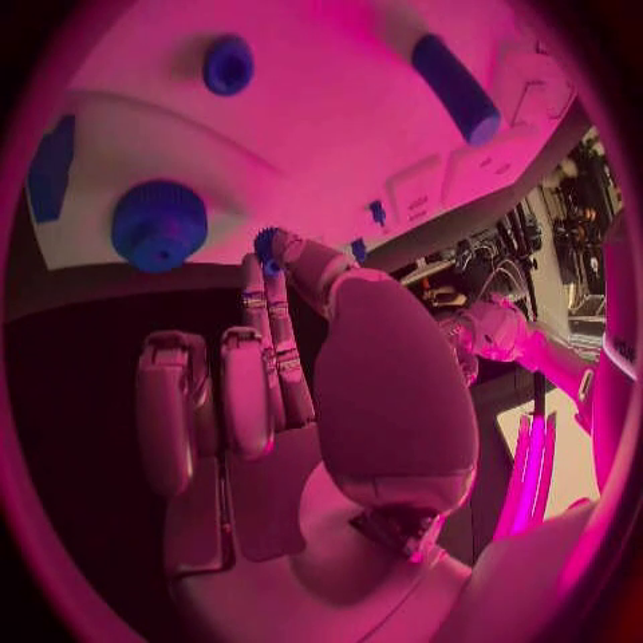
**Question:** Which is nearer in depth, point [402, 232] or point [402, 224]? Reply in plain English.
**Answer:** It's point [402, 224].

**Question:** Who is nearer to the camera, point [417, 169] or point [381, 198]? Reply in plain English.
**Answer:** Point [417, 169] is the nearer one.

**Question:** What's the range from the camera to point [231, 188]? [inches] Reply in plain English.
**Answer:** Maybe 3.5 inches.

